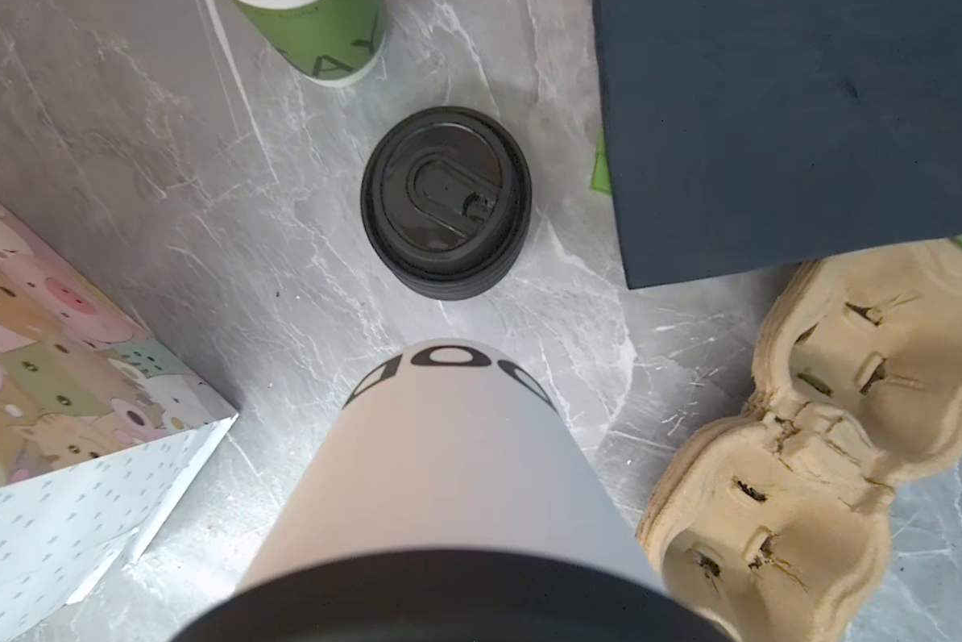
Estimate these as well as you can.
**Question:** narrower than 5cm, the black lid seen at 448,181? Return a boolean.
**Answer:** False

